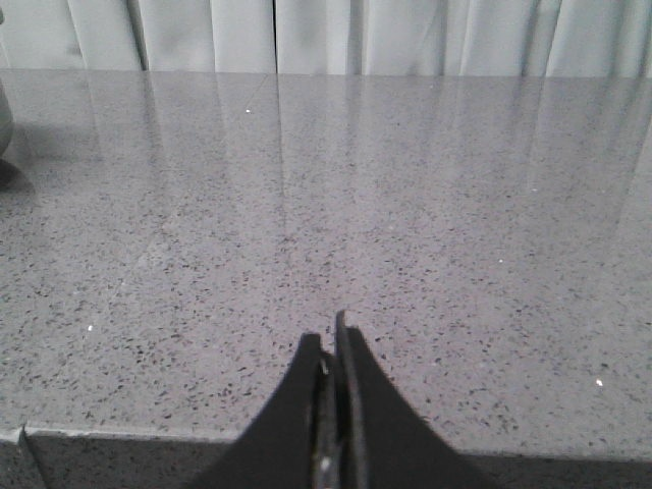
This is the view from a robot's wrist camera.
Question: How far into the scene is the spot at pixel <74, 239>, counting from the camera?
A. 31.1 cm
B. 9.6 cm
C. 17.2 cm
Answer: A

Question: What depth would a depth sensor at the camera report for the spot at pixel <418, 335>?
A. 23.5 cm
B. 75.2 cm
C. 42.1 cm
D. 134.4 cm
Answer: A

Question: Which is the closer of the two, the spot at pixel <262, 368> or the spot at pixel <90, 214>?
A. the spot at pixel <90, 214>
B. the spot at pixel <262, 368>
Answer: B

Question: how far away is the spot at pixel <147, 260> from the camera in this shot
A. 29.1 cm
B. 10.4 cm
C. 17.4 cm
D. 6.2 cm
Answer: A

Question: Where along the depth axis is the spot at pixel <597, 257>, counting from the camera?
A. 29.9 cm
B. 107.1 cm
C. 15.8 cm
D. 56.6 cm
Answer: A

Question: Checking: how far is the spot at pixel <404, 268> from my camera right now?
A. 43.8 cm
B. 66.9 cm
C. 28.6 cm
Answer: C

